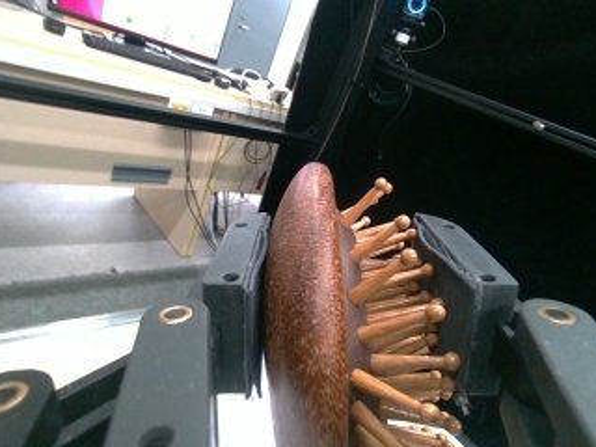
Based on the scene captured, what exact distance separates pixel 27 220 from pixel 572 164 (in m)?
1.853

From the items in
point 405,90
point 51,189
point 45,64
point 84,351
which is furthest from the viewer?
point 51,189

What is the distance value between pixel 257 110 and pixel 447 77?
69.5 cm

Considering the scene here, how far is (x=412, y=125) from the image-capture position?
4.518 feet

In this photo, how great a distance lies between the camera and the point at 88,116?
1.235m

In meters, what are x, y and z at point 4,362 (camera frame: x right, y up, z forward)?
(-0.289, -0.137, 0.397)

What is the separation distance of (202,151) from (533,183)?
43.83 inches

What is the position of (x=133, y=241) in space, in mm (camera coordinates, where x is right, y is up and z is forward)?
(-703, -76, 1727)

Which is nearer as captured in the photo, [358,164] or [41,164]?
[41,164]

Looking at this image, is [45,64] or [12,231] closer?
[45,64]

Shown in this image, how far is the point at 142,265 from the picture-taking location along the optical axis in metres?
1.609

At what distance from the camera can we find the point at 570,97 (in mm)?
995

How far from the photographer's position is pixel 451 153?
49.91 inches

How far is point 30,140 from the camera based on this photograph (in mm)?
1185

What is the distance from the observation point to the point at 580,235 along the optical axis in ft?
3.308

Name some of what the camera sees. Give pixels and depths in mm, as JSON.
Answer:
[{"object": "bristles", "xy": [393, 323], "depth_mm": 90}]

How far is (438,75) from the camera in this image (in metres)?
1.257

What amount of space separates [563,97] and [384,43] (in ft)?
1.840
